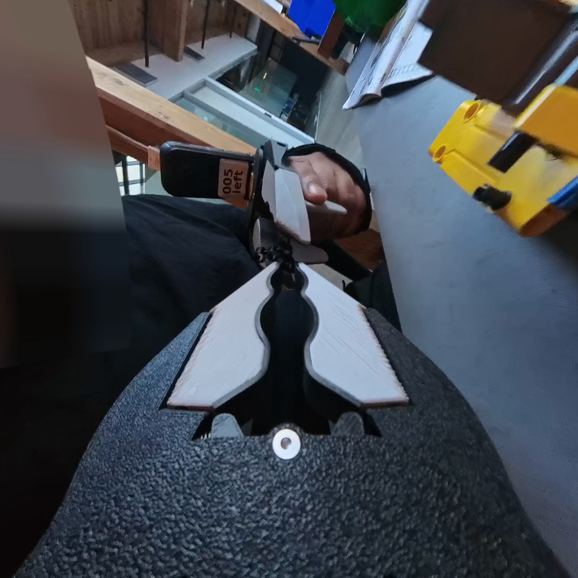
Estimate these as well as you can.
Question: distance camera the spot at pixel x=489, y=83
No need to be exact. Say it as you would aloud.
Answer: Eight centimetres

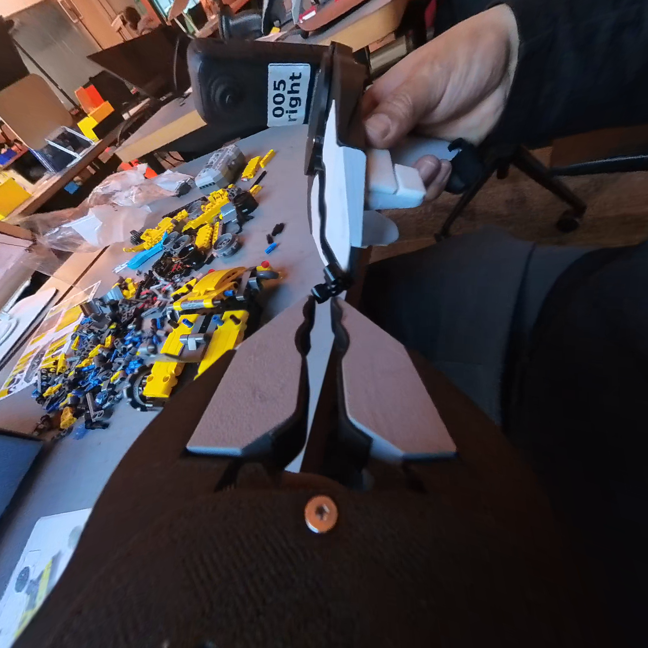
Question: distance camera the spot at pixel x=456, y=29
No need to be exact. Say it as you would aloud.
Answer: Seventeen centimetres

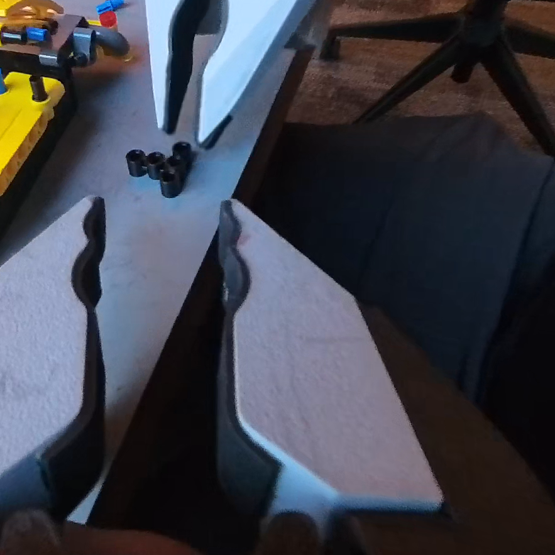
Question: distance camera the spot at pixel x=72, y=427
No need to be exact. Say it as you would aloud.
Answer: Seven centimetres

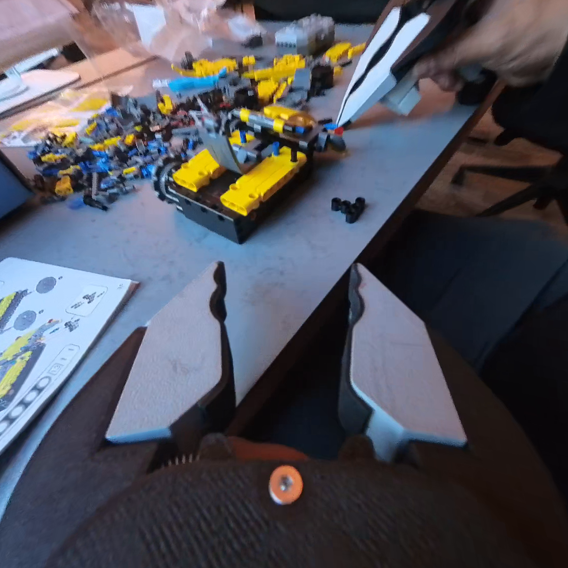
Question: distance camera the spot at pixel x=280, y=369
No need to be exact. Say it as you would aloud.
Answer: Fifteen centimetres

